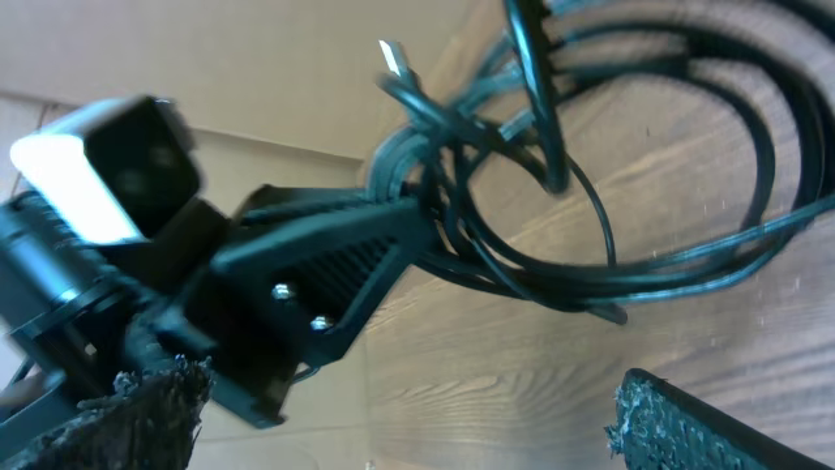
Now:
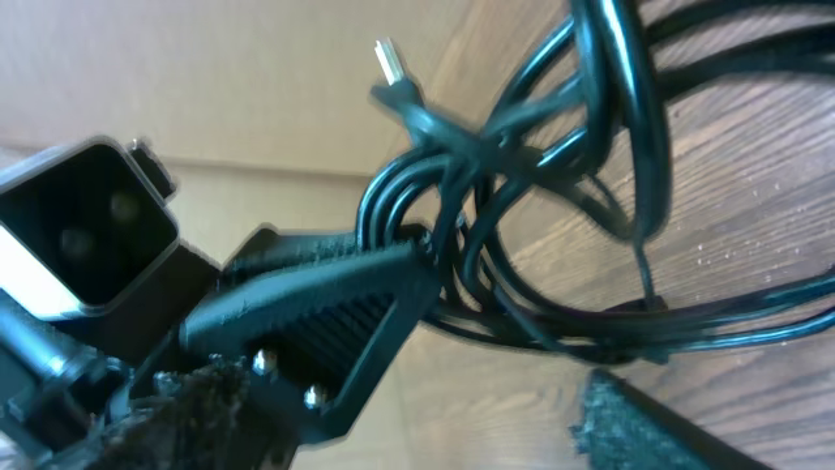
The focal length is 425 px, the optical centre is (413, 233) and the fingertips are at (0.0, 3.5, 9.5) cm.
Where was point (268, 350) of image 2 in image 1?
[285, 283]
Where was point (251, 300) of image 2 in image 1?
[280, 237]
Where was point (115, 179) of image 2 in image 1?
[153, 129]
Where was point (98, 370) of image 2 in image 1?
[107, 300]
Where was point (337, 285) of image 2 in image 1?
[353, 228]
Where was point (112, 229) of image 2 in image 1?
[155, 173]
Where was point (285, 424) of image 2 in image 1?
[293, 346]
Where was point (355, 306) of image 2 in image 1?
[362, 247]
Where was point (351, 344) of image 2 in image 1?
[355, 279]
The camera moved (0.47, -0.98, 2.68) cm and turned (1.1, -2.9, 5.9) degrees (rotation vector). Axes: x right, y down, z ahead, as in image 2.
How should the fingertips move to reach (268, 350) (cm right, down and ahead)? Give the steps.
In image 1: (285, 283)
Lens distortion: small
Corrected for the turn = (285, 283) rotated by (-1.1, 2.9, -5.9) degrees = (314, 302)
Disparity in y = 302 - 350 = -48 px
Pixels from centre = 302 - 233 = 69 px
Depth = (focal length * move down - pixels from centre * move ahead) / disparity = (425 * (-0.98) - 69 * 2.68) / (-48) = (-416.5 - 184.92) / (-48) = -601.42 / (-48) = 12.5 cm
Right of the camera = (x - centre x) * depth / focal length = (268 - 413) * 12.5 / 425 = -4.3 cm
Down from the camera = (y - centre y) * depth / focal length = (350 - 233) * 12.5 / 425 = 3.4 cm
From the fingertips = (right, down, depth) - fingertips = (-4.3, 3.4, 12.5) - (0.0, 3.5, 9.5) = (-4.3, -0.1, 3.0) cm
Between the fingers? no
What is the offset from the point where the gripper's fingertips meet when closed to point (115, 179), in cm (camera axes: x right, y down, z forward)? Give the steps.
In image 1: (153, 129)
Lens distortion: small
Corrected for the turn = (153, 129) rotated by (-1.1, 2.9, -5.9) degrees = (174, 166)
Disparity in x = 174 - 115 = 59 px
Pixels from centre = 174 - 413 = -239 px
Depth = (focal length * move right - pixels from centre * move ahead) / disparity = (425 * 0.47 - (-239) * 2.68) / 59 = (199.75 - (-640.52)) / 59 = 840.27 / 59 = 14.2 cm
Right of the camera ~ -10.1 cm
Down from the camera ~ -1.8 cm
From the fingertips = (right, down, depth) - fingertips = (-10.1, -1.8, 14.2) - (0.0, 3.5, 9.5) = (-10.1, -5.3, 4.7) cm
Between the fingers? no
